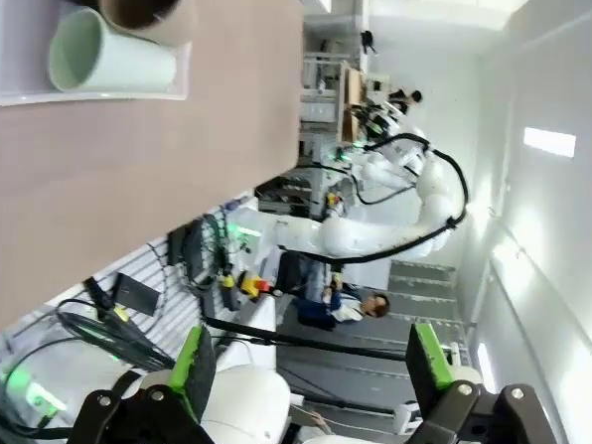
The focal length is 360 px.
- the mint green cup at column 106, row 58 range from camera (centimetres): 29
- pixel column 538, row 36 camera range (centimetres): 265
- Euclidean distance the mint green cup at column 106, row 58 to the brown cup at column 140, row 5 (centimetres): 6
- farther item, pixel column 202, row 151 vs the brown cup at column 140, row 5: pixel column 202, row 151
